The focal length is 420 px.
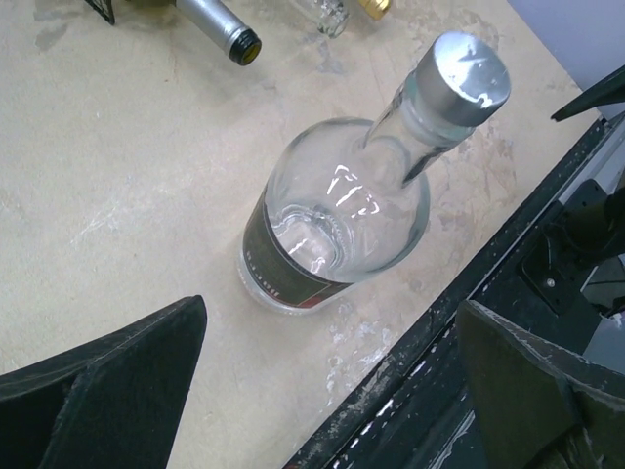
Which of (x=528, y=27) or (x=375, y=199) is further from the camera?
(x=528, y=27)

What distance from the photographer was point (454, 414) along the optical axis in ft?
1.138

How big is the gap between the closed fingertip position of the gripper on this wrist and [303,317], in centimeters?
19.8

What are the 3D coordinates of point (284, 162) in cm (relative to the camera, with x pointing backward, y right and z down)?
(-22.4, -1.4, -3.8)

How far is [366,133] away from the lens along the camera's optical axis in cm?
19.8

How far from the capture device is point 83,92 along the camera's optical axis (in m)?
0.348

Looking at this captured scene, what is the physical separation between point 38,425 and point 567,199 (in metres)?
0.559

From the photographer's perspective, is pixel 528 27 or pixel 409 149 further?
pixel 528 27

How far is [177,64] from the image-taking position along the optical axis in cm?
38.4

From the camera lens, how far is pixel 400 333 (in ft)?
1.193

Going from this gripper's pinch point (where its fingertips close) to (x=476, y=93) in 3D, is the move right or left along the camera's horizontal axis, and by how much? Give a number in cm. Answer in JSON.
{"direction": "right", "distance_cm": 4.9}

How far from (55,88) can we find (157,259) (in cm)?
15.7

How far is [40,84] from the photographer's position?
13.37 inches

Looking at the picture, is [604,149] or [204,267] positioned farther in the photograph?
[604,149]

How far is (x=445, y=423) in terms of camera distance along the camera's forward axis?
34.2 cm

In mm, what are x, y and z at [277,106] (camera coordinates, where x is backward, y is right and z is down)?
(-403, -32, -121)

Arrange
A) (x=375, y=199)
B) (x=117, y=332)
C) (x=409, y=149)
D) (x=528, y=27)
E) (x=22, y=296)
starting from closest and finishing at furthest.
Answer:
(x=117, y=332), (x=409, y=149), (x=375, y=199), (x=22, y=296), (x=528, y=27)

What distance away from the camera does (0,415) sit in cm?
6.5

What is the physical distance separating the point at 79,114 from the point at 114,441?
1.032ft

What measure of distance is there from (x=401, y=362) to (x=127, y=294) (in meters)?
0.222

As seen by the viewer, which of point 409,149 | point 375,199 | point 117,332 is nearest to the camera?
point 117,332

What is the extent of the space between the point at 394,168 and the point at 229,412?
0.216 metres

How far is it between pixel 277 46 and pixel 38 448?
42.0 cm

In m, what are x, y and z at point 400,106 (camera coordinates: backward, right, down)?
(-0.159, 0.034, -0.049)

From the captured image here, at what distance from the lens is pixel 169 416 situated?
0.396 ft

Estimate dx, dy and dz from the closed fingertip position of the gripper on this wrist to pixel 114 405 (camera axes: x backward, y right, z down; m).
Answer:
(0.055, -0.049, 0.011)

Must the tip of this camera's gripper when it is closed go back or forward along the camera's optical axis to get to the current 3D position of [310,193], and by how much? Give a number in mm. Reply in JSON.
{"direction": "forward", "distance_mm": 66}
